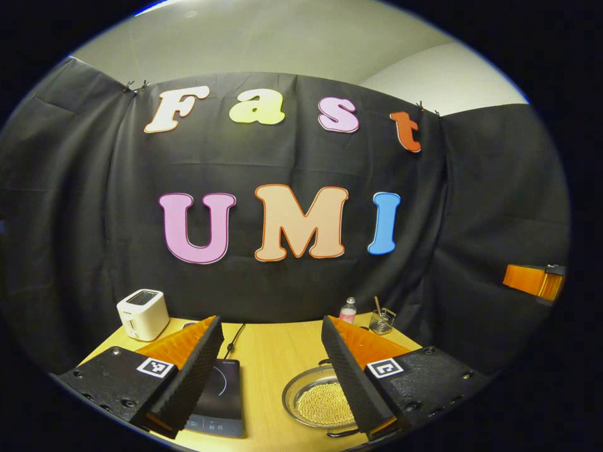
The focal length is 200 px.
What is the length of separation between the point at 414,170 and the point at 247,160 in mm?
789

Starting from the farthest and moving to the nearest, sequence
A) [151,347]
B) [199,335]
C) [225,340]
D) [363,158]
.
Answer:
1. [363,158]
2. [225,340]
3. [199,335]
4. [151,347]

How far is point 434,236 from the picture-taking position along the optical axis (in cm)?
85.2

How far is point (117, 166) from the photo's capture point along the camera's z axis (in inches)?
21.20

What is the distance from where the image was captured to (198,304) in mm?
653

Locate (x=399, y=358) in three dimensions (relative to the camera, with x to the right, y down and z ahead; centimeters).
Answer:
(5.1, 7.1, 6.8)

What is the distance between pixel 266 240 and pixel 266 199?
161mm

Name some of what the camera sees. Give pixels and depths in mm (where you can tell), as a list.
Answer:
- table (266, 351): 528 mm
- cooktop (219, 398)
- pot (320, 402)

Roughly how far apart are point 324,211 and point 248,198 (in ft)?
0.94

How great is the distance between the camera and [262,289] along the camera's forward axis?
71.2cm

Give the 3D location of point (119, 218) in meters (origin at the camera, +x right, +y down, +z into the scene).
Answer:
(-0.718, -0.041, 0.552)

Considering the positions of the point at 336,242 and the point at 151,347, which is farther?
the point at 336,242

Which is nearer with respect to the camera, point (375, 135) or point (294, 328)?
point (294, 328)

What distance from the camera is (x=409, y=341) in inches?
21.93

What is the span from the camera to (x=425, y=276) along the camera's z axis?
88.0 cm

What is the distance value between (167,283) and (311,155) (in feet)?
2.64

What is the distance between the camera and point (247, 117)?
2.196 ft

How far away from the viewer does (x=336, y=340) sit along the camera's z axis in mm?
104
